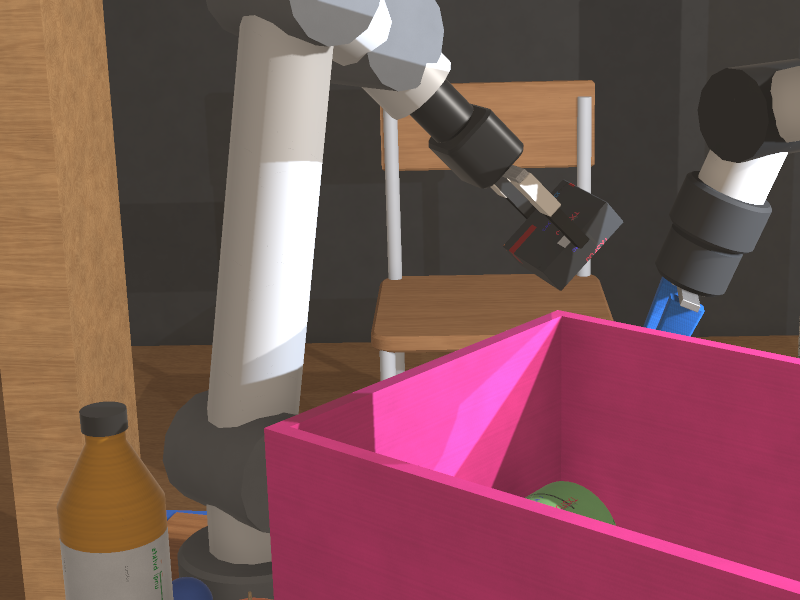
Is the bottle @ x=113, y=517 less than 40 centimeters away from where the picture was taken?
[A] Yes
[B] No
[B] No
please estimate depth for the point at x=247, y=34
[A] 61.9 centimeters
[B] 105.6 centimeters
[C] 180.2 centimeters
[B] 105.6 centimeters
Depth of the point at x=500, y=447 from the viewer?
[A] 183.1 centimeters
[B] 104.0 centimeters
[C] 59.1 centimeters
[B] 104.0 centimeters
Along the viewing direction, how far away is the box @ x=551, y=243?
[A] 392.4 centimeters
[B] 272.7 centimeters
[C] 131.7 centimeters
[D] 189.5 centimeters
[C] 131.7 centimeters
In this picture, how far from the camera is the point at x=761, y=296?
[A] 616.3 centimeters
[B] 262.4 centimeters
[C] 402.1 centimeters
[C] 402.1 centimeters
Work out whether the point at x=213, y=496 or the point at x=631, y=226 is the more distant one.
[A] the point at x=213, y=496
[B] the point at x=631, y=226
[B] the point at x=631, y=226
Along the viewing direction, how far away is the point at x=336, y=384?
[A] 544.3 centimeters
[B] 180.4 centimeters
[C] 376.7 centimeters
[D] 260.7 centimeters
[C] 376.7 centimeters
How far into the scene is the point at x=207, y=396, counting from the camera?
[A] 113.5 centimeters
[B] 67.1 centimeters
[A] 113.5 centimeters
